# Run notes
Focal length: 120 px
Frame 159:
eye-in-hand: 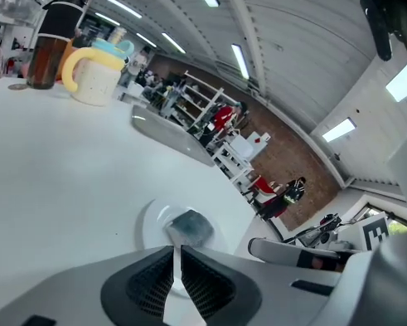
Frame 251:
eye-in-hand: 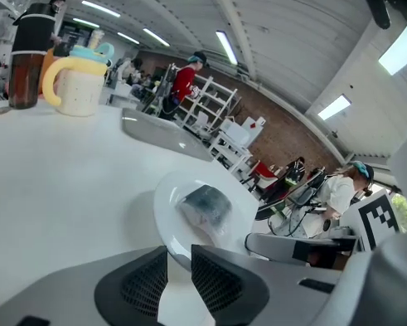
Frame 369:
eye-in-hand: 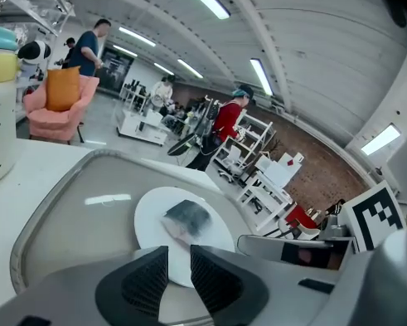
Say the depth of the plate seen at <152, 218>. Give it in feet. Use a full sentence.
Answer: Along the camera's viewing axis, the plate seen at <152, 218> is 0.4 feet out.
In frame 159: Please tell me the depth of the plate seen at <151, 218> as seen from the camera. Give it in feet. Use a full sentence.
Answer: From the lens, the plate seen at <151, 218> is about 0.4 feet away.
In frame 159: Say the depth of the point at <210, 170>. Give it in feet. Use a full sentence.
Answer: The scene depth at the point at <210, 170> is 1.6 feet.
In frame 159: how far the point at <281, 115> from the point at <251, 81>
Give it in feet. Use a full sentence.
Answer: The distance from the point at <281, 115> to the point at <251, 81> is 4.5 feet.
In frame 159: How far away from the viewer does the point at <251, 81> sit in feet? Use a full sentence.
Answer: The estimated depth of the point at <251, 81> from the camera is 12.3 feet.
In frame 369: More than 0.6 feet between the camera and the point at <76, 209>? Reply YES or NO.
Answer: NO
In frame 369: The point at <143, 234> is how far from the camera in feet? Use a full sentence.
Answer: The point at <143, 234> sits 0.4 feet from the camera.
